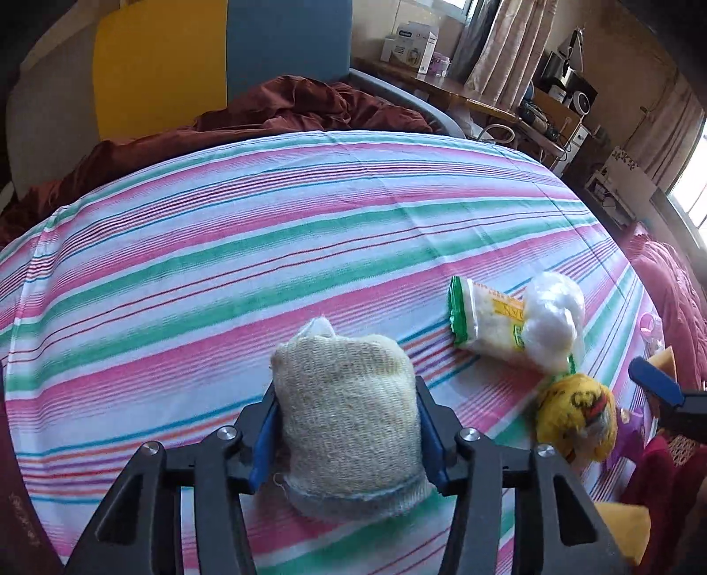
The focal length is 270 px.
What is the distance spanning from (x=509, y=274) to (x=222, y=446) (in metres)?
0.232

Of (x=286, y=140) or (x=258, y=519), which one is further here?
(x=286, y=140)

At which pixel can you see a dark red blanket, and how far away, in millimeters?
[283, 111], 334 millimeters

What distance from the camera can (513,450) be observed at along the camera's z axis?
6.7 cm

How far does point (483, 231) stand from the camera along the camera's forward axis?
22.6 centimetres

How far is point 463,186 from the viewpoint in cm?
26.5

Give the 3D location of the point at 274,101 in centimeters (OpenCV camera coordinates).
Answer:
(-11.5, -32.4, 32.3)

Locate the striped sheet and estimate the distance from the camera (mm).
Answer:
[265,230], 174 mm

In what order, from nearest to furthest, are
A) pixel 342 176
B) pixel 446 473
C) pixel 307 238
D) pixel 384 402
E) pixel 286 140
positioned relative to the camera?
pixel 446 473
pixel 384 402
pixel 307 238
pixel 342 176
pixel 286 140

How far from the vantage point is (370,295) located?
6.38 inches

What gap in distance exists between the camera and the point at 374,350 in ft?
0.301

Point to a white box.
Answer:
[409,47]

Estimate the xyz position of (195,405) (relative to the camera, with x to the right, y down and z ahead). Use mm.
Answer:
(-72, 46, 108)

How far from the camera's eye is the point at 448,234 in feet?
0.691

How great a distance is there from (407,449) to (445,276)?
0.135 meters

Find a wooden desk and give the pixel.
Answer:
(464, 95)

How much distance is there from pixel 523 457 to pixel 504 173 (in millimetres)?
412

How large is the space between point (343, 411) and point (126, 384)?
0.116 meters

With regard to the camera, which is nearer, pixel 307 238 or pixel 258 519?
pixel 258 519

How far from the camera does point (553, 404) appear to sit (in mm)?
113

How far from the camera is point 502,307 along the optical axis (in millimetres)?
152
